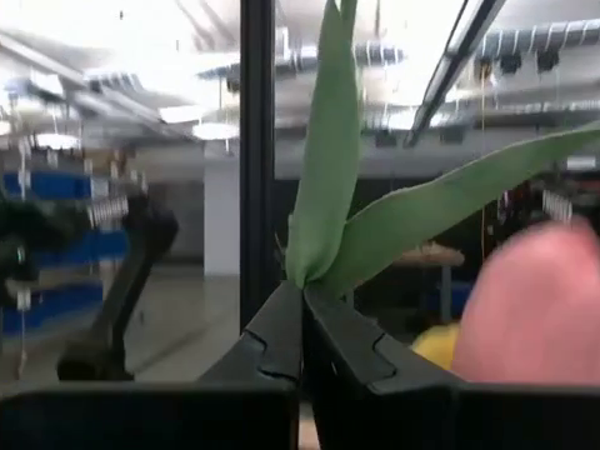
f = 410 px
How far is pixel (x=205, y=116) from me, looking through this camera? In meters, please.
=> 4.2 m
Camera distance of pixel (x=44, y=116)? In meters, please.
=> 3.5 m
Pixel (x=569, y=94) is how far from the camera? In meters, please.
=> 4.3 m
